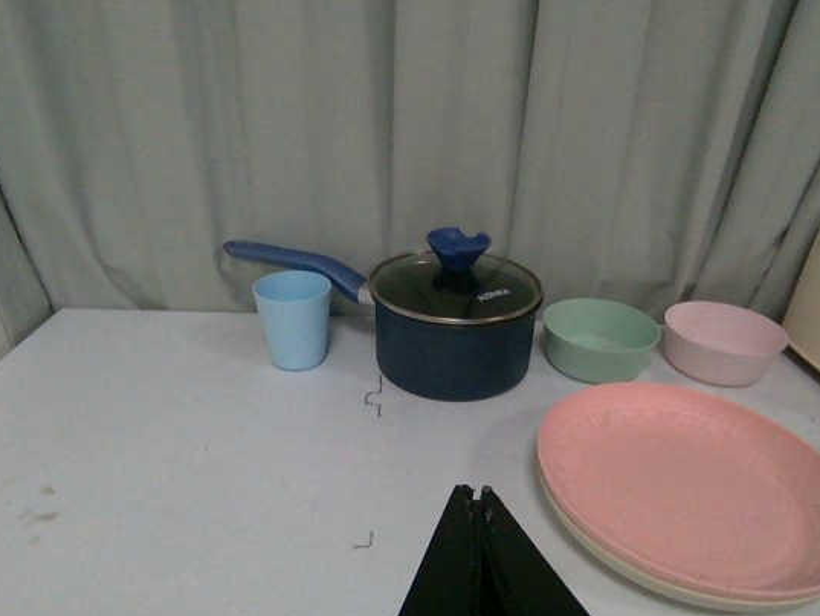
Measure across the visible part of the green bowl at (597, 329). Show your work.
Actual size ~ 11.4 cm
Opposite edges: (545, 340), (657, 340)
Size in pixels = 657 - 545 = 112 px
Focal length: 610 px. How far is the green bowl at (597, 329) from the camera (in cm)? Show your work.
Distance = focal length * actual size / size in pixels = 610 * 11.4 / 112 = 62.1 cm
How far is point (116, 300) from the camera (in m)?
0.71
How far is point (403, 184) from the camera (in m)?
0.61
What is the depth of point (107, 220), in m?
0.65
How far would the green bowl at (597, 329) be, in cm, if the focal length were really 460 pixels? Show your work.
Distance = focal length * actual size / size in pixels = 460 * 11.4 / 112 = 46.8 cm
